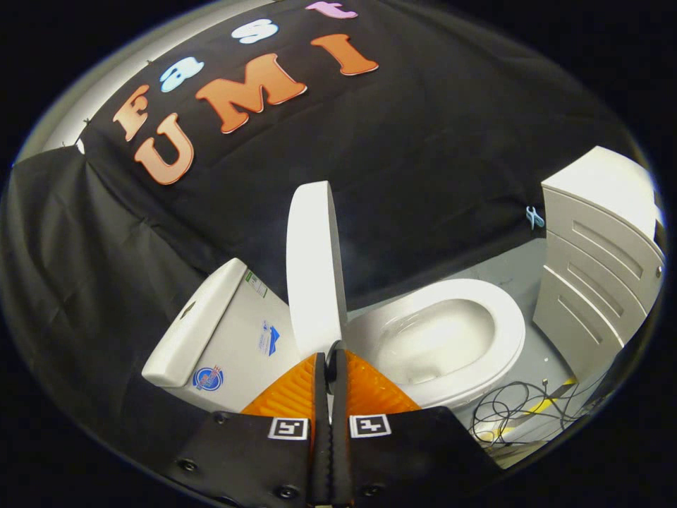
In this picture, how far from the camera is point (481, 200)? 94.6 centimetres
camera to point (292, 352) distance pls 47.6 centimetres
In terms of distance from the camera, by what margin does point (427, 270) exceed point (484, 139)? 47.1 centimetres
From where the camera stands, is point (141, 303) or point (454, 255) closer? Point (141, 303)
